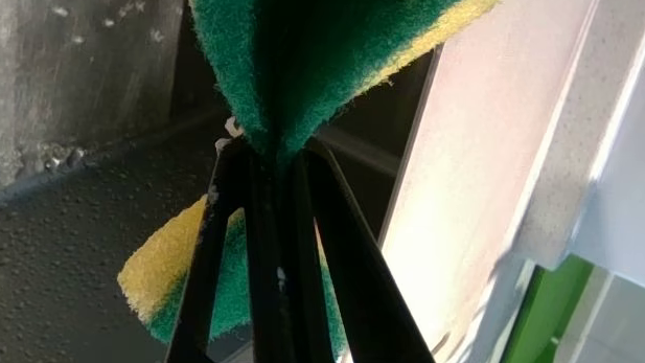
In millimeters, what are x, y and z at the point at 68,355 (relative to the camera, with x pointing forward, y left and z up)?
(338, 131, -90)

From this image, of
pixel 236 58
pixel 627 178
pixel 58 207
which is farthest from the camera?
pixel 627 178

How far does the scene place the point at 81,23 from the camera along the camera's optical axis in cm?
43.1

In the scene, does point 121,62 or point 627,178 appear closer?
point 121,62

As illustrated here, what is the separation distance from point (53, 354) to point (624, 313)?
95.8 centimetres

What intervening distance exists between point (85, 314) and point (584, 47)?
0.452m

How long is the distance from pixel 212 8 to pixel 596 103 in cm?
54.9

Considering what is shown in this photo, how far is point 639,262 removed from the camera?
2.118 feet

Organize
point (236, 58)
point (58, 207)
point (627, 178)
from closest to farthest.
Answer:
1. point (236, 58)
2. point (58, 207)
3. point (627, 178)

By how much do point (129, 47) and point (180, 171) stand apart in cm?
9.5

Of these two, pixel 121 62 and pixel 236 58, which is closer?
pixel 236 58

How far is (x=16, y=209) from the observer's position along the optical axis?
417 millimetres

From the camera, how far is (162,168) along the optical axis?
48.5 cm

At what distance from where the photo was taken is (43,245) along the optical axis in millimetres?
398

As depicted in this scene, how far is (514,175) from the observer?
0.572 metres

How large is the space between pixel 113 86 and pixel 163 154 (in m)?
0.063

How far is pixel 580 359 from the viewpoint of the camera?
115.5 centimetres

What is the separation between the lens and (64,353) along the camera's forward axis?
0.337 m

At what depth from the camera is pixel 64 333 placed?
1.143 feet

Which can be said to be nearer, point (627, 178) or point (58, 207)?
point (58, 207)

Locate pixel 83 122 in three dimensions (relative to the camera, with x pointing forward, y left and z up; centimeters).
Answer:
(46.0, 16.7, 4.1)

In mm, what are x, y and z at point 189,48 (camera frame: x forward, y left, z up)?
(524, 104, 103)

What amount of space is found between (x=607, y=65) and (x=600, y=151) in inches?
2.96
